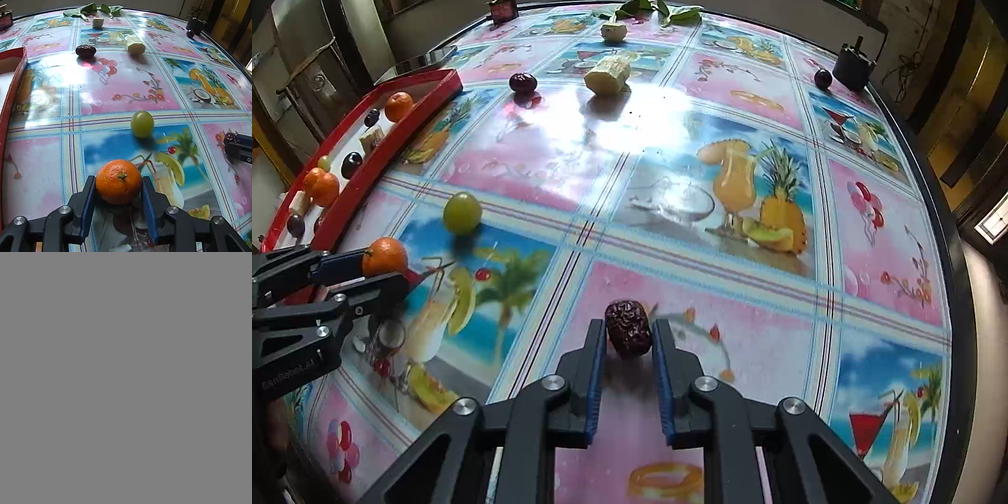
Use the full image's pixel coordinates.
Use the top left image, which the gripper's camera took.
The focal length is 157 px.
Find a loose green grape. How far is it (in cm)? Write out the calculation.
Location: (141, 123)
Edge pixels: (138, 138), (145, 111)
Apparent size = sqrt((145 - 138)^2 + (138 - 111)^2) = 28 px
Actual size ≈ 2.7 cm
Depth = focal length * actual size / apparent size = 157 * 2.7 / 28 = 15.1 cm
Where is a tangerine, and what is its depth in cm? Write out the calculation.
Location: (118, 181)
Edge pixels: (95, 181), (141, 181)
Apparent size = 141 - 95 = 46 px
Actual size ≈ 3.2 cm
Depth = focal length * actual size / apparent size = 157 * 3.2 / 46 = 10.9 cm
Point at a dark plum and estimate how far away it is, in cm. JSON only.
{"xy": [190, 33], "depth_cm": 34.6}
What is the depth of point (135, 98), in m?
0.184
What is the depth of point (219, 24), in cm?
83.4
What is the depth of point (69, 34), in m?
0.266
